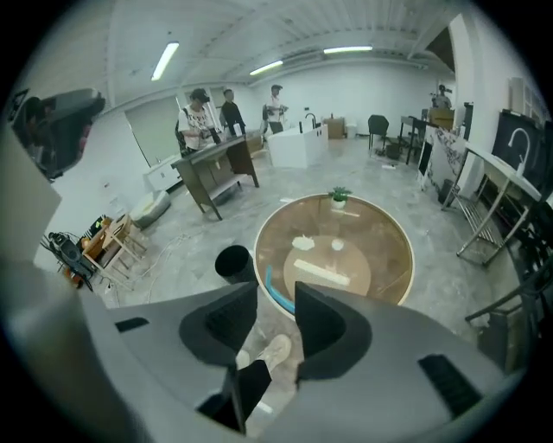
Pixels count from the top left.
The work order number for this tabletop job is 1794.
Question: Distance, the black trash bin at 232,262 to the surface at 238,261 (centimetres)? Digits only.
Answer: 4.1

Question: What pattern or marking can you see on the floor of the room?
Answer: Mottled, cloudy grey patches

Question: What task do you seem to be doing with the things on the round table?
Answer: Picking up or tidying tabletop items

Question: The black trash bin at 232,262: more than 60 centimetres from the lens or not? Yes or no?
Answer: yes

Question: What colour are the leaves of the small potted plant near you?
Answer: Green

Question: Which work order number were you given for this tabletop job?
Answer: The work order number is 1794.

